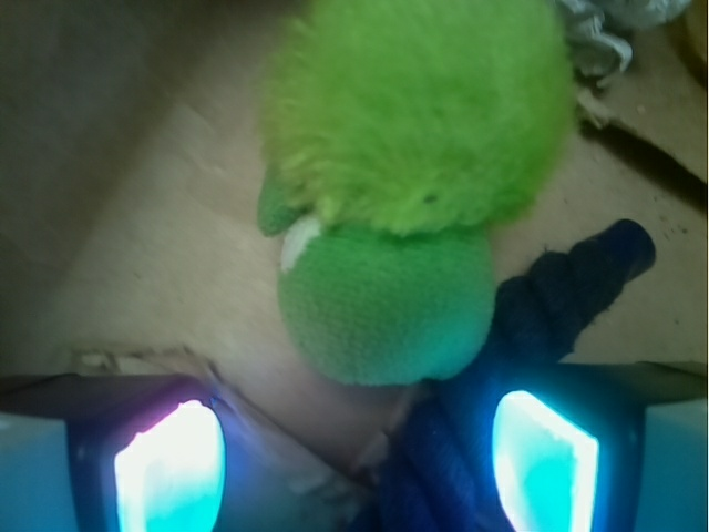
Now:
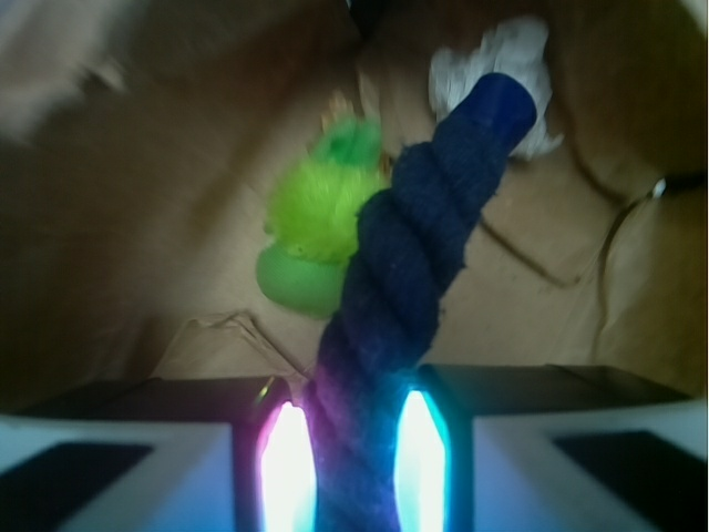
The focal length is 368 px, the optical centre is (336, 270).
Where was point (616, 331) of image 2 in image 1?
out of view
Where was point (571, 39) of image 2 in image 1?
out of view
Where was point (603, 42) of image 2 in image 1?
out of view
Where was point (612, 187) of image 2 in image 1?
out of view
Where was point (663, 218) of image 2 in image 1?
out of view
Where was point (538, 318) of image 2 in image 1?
out of view
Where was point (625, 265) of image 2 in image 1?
out of view
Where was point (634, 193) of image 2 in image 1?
out of view
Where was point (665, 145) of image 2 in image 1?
out of view
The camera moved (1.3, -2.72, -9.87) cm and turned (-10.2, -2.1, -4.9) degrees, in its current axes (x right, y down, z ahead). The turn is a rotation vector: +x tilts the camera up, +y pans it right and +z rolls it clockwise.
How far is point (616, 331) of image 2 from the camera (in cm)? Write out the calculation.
In image 1: out of view, so can't triangulate
Estimated depth ≈ 16.4 cm
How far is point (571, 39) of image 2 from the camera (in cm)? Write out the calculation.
In image 1: out of view, so can't triangulate
Estimated depth ≈ 12.7 cm
